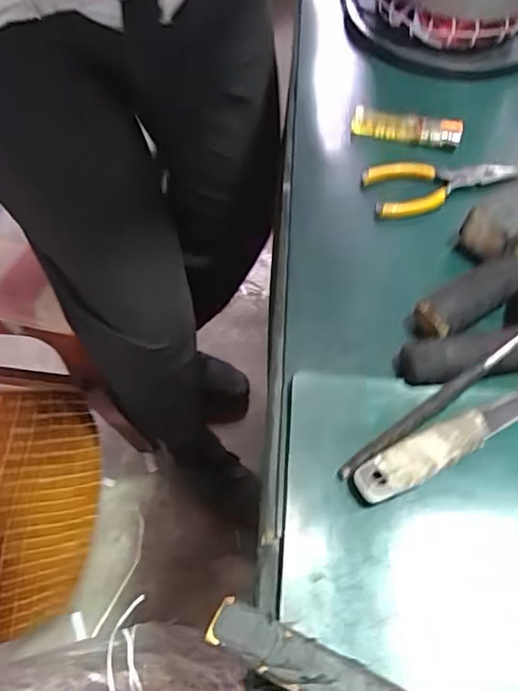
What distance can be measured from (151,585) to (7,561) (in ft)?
0.917

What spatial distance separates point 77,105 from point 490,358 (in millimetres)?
403

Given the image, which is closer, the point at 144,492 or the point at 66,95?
the point at 66,95

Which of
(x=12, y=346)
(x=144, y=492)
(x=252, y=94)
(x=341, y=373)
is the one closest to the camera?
(x=341, y=373)

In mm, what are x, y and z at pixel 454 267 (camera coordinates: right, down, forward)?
(134, -53, 378)

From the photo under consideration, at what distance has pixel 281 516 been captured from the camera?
0.286 metres

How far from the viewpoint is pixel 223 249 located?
2.595 ft

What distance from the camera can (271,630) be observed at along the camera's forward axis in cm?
24.2

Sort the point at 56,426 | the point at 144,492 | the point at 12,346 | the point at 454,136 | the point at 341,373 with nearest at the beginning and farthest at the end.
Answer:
the point at 341,373 → the point at 454,136 → the point at 56,426 → the point at 144,492 → the point at 12,346

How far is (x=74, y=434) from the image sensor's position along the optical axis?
821mm

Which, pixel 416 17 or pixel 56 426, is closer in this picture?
pixel 416 17

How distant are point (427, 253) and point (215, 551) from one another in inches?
30.23

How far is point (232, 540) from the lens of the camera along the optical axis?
99.8 centimetres

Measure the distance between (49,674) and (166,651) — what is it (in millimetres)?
107

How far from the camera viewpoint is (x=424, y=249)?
0.391 m

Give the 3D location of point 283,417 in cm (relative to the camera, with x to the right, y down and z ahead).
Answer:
(1.4, 4.2, 31.7)

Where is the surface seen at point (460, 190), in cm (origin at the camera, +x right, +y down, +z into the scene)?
(15.1, -11.6, 41.4)

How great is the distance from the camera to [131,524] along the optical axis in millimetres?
1011

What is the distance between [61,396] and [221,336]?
1.593 feet

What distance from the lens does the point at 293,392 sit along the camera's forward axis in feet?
1.058

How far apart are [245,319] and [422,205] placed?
2.825 feet

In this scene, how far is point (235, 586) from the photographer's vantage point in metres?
0.949
